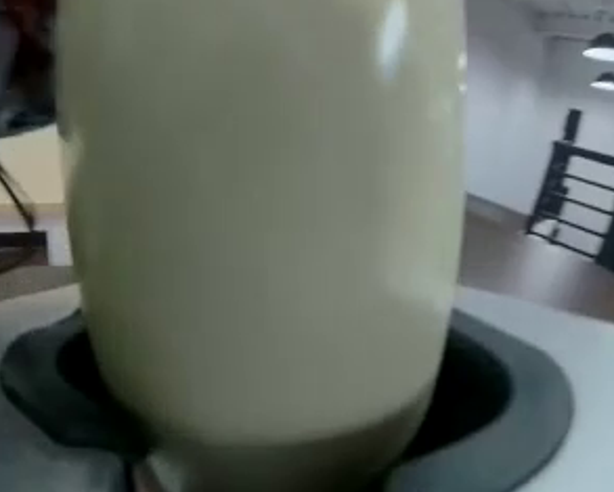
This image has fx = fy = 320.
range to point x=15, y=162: 675 mm.
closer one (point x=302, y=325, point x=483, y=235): Point x=302, y=325.
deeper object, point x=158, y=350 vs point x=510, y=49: Point x=510, y=49.
